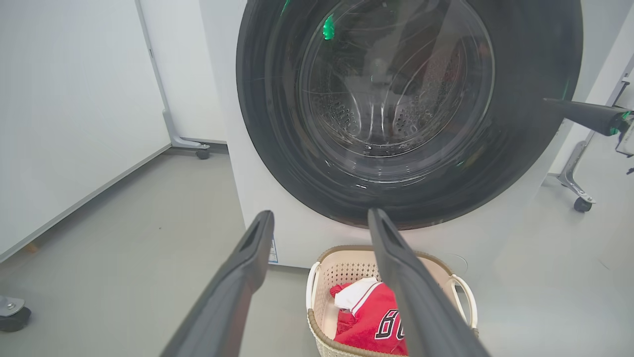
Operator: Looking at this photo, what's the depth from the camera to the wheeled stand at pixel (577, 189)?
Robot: 35.5 inches
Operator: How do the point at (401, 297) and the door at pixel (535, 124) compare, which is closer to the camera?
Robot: The point at (401, 297)
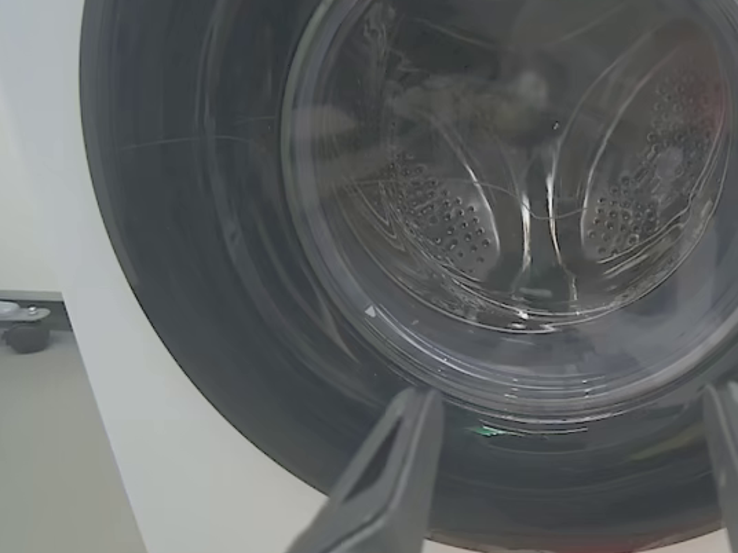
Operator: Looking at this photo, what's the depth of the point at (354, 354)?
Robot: 17.6 inches
